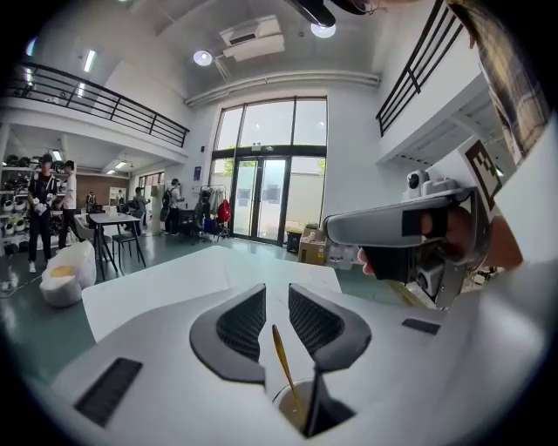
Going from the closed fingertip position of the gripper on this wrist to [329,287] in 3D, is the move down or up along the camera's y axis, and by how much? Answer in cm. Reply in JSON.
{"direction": "down", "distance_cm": 20.1}

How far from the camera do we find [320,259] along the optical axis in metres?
2.404

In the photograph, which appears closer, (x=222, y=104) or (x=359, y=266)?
(x=359, y=266)

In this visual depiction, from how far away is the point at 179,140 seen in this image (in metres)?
3.493

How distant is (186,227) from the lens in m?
3.118

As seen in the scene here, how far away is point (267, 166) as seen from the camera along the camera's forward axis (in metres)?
3.476

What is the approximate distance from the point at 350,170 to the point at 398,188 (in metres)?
1.288

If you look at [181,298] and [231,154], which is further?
[231,154]

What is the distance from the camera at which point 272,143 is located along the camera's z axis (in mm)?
3364

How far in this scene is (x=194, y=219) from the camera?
3.021m

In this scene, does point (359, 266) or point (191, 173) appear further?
point (191, 173)

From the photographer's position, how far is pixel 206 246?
114.70 inches

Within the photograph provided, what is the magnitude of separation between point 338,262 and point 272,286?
8.023 ft

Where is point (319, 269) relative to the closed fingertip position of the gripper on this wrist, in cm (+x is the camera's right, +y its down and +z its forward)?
(19.6, 18.2, 50.1)

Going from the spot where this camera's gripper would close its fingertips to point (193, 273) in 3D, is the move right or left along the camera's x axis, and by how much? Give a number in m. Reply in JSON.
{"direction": "left", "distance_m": 0.334}

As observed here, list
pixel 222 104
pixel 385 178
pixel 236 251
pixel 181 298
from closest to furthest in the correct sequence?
pixel 181 298 < pixel 236 251 < pixel 385 178 < pixel 222 104

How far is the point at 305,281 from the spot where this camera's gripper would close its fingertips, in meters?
0.437

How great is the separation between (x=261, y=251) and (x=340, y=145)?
320.9 cm

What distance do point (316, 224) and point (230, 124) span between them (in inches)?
164.13

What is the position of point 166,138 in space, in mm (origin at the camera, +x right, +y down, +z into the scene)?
(-3588, -2691, 3086)

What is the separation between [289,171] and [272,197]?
82.4 centimetres

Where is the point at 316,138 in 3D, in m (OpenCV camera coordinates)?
(1.032, -2.231, 3.085)

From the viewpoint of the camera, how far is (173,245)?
2.578m

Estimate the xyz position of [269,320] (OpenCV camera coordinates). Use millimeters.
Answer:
(-21, 256, 296)

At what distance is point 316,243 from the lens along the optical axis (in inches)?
96.60

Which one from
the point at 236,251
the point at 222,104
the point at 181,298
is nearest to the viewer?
the point at 181,298

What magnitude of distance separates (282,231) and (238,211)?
1420mm
